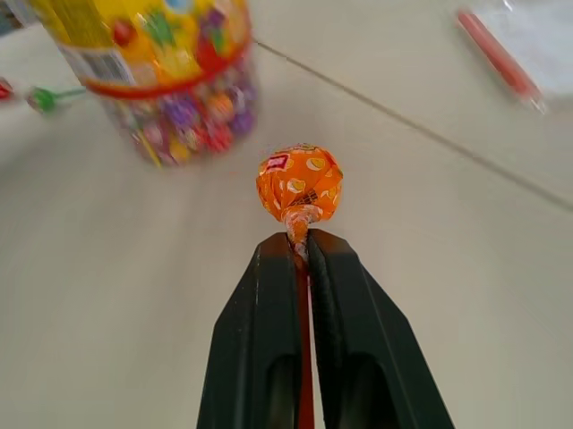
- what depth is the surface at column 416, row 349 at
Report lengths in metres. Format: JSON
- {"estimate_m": 0.061}
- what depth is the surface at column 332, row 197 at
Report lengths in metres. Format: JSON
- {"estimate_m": 0.109}
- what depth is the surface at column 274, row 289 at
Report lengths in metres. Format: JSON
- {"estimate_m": 0.068}
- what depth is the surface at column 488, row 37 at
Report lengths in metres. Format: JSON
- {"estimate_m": 0.306}
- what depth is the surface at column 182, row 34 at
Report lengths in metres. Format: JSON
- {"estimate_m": 0.205}
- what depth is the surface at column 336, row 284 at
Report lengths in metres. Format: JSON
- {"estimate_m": 0.068}
